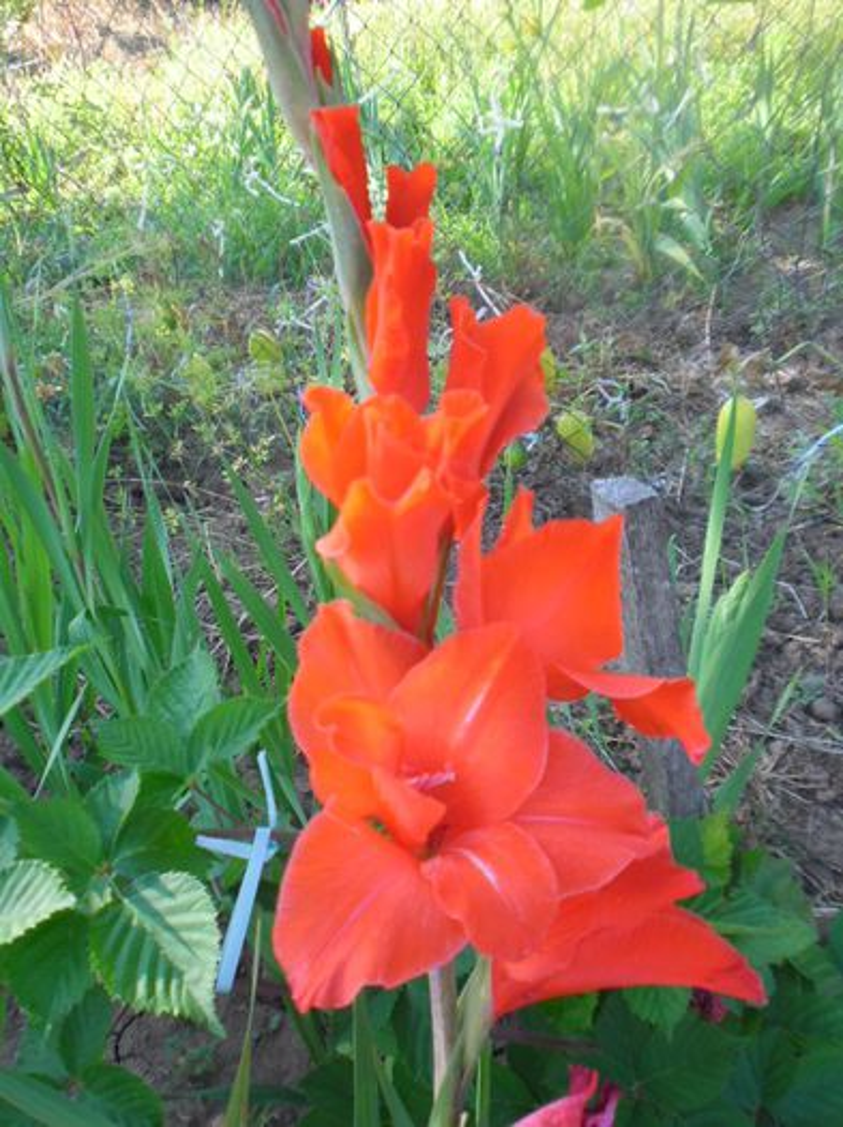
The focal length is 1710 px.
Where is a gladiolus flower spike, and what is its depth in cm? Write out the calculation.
Pixel: (470, 696)
Endpoints: (316, 35), (548, 1117)
Size in the image = sqrt((548 - 316)**2 + (1117 - 35)**2) = 1107 px
True size ~ 44.7 cm
Distance = focal length * true size / size in the image = 1710 * 44.7 / 1107 = 69.0 cm
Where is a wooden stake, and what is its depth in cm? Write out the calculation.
Pixel: (653, 632)
Endpoints: (627, 477), (678, 816)
Size in the image = sqrt((678 - 627)**2 + (816 - 477)**2) = 343 px
True size ~ 23.6 cm
Distance = focal length * true size / size in the image = 1710 * 23.6 / 343 = 117.7 cm
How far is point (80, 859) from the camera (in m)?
0.918
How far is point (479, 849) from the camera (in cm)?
68.1
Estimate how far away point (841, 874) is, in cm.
140.8
